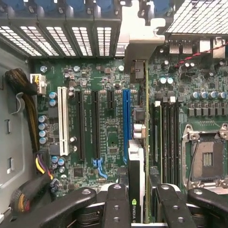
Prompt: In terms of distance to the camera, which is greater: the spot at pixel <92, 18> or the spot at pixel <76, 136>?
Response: The spot at pixel <76, 136> lies farther out.

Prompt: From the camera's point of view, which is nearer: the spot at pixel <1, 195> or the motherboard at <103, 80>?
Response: The spot at pixel <1, 195> is closer to the camera.

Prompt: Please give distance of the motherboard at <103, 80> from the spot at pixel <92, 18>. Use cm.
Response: Just about 11.2 cm.

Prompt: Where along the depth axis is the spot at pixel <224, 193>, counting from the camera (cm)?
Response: Roughly 24.8 cm.

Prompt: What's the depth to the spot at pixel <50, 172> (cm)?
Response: About 25.0 cm from the camera.

